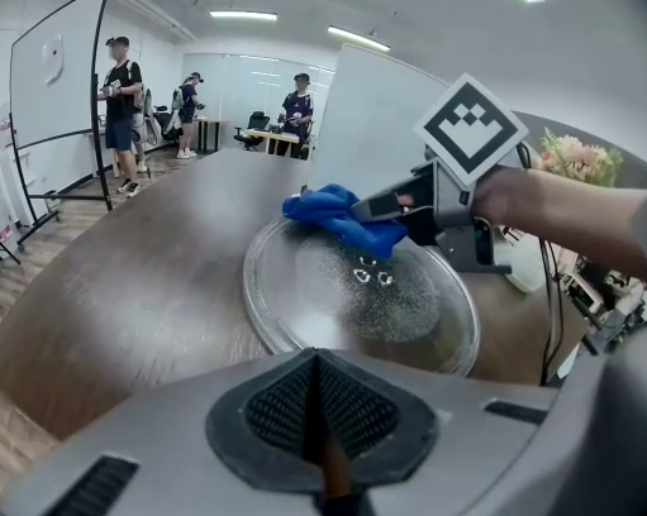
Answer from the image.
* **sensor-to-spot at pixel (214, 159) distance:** 46 centimeters
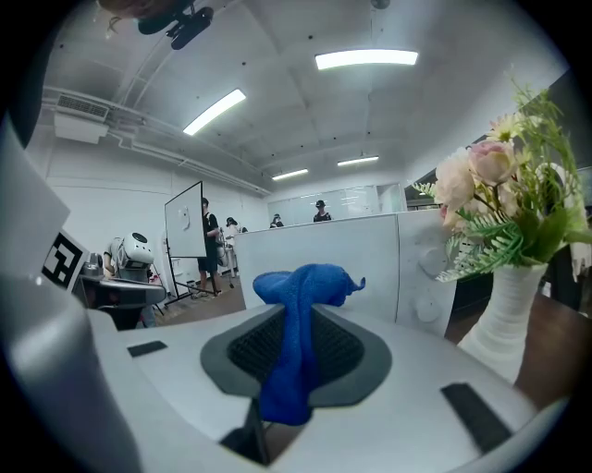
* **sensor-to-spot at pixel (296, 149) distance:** 431 centimeters
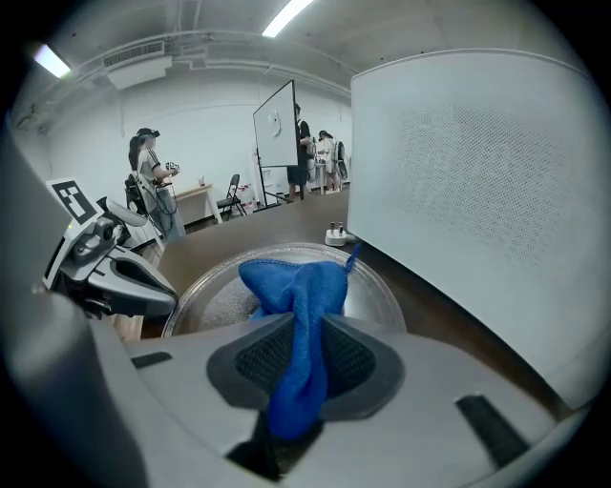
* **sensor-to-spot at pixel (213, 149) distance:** 212 centimeters
